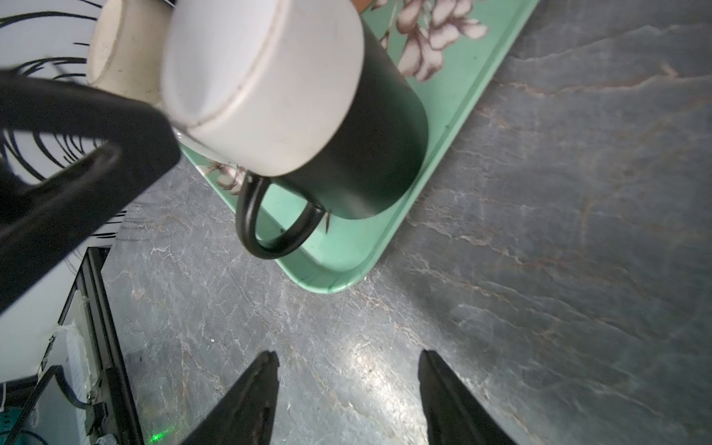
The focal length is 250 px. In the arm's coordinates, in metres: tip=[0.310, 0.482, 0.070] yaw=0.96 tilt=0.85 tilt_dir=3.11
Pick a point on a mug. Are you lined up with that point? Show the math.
Mug: at (269, 89)
Going straight down, the gripper lands at: (396, 335)
Error right in the image: about 0.005 m, ignoring height (the point only appears left of the landing spot because of the viewpoint)
Error up in the image: about 0.076 m
Image right, in the arm's axes = (cos(yaw), sin(yaw)) = (cos(0.96), sin(0.96)) = (0.574, 0.819)
Image up, in the arm's axes = (-sin(yaw), cos(yaw)) = (-0.819, 0.574)
Move = error right * image right + error up * image up = 0.005 * (0.574, 0.819) + 0.076 * (-0.819, 0.574) = (-0.059, 0.048) m
Goal = tip + move = (0.310, 0.482) + (-0.059, 0.048) = (0.251, 0.530) m
Length of the move = sqrt((-0.059)^2 + 0.048^2) = 0.076 m
Lined up (within 0.02 m)? 0.076 >= 0.02, so no
